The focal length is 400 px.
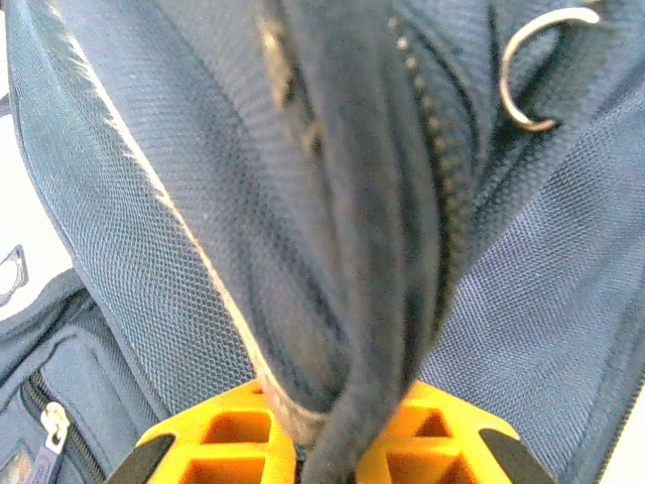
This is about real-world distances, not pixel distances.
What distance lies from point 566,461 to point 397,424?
10.5 cm

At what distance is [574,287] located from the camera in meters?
0.14

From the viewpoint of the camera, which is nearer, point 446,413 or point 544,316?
point 446,413

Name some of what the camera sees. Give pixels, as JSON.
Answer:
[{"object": "metal ring", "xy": [534, 71]}]

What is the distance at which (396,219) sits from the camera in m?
0.06

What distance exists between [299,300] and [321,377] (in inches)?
0.53

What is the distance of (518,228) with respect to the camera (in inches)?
5.37

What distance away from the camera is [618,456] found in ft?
0.45

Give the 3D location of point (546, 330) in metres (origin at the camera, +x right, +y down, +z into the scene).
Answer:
(0.083, 0.032, 0.142)

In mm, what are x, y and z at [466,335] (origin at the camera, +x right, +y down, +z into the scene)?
(51, 32, 137)

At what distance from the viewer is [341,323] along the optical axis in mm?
66

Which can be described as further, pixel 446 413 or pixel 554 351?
pixel 554 351

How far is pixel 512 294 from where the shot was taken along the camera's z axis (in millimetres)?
140

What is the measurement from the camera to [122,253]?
0.12 metres

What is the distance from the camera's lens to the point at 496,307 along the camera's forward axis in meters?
0.14

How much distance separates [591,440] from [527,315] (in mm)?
47

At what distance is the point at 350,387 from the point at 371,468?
1.2 centimetres
